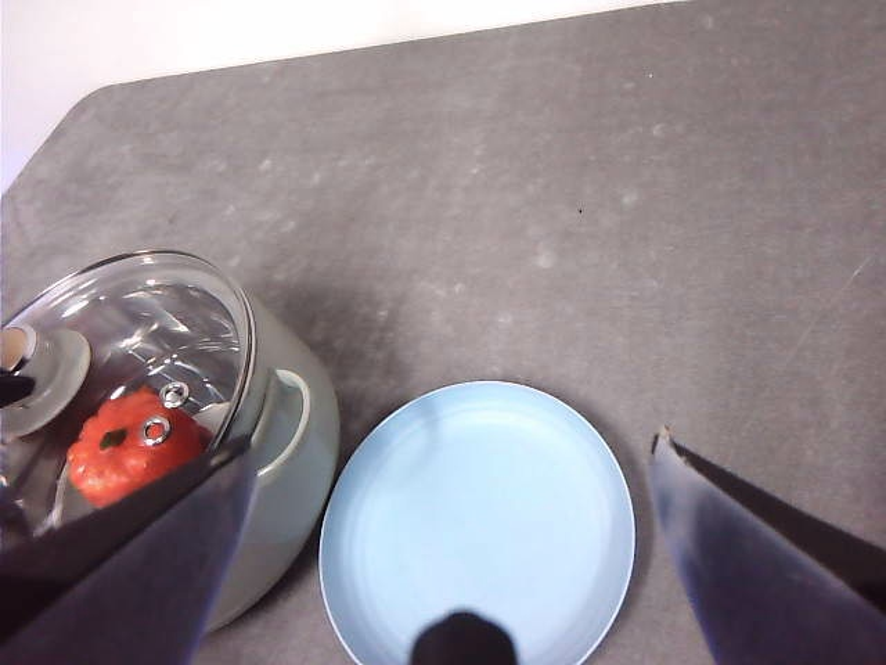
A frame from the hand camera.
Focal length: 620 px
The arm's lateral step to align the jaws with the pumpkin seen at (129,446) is 20.3 cm to the left.
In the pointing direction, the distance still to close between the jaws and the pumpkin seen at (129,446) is 22.5 cm.
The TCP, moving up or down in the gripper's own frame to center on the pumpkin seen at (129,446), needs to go 13.8 cm down.
